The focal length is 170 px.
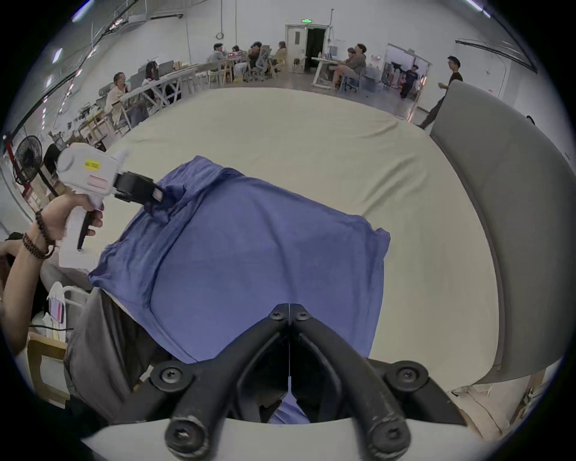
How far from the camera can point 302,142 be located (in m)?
0.501

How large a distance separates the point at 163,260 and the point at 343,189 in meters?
0.420

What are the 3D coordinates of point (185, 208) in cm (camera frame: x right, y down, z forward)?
(-22.6, -5.0, 33.1)

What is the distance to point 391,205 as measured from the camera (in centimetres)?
37.6

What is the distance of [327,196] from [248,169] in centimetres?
21.1

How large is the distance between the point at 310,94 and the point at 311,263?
1166mm

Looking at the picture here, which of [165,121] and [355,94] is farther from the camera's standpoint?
[355,94]

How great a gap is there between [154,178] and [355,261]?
580mm

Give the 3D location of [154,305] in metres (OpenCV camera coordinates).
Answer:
(-0.236, 0.132, 0.222)

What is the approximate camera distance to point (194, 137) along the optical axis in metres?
0.522

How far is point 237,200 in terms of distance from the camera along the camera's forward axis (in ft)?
1.155

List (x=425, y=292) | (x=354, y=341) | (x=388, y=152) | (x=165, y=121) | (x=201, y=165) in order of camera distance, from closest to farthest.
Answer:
(x=354, y=341) → (x=425, y=292) → (x=201, y=165) → (x=388, y=152) → (x=165, y=121)

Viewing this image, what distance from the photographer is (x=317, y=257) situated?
0.293 m

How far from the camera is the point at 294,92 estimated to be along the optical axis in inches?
36.53

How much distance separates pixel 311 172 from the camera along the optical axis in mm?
417

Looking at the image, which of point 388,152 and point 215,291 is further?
point 388,152

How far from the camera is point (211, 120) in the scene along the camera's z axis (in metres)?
0.605

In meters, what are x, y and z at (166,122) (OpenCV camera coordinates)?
(-0.653, -0.582, 0.645)

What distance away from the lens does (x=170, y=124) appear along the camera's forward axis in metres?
0.623

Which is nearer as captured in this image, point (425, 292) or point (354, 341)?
point (354, 341)

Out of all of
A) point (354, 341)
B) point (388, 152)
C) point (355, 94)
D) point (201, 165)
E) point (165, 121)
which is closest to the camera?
point (354, 341)

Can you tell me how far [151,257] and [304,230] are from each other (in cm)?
30.3

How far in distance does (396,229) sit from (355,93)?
4.759m
